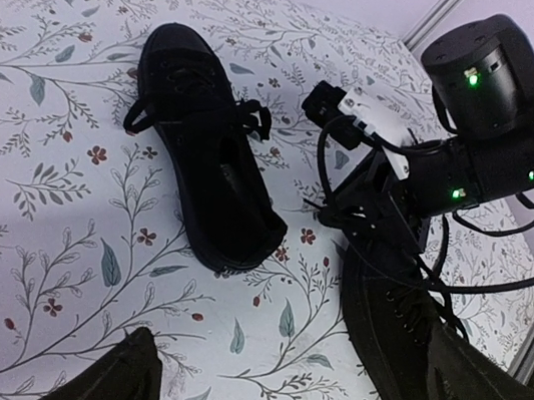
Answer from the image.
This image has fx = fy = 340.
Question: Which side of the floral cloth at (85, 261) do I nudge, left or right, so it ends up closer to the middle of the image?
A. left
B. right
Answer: A. left

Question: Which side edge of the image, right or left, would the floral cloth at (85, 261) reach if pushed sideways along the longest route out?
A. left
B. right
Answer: B. right

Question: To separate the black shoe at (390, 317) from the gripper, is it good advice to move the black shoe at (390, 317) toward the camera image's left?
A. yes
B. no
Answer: B. no

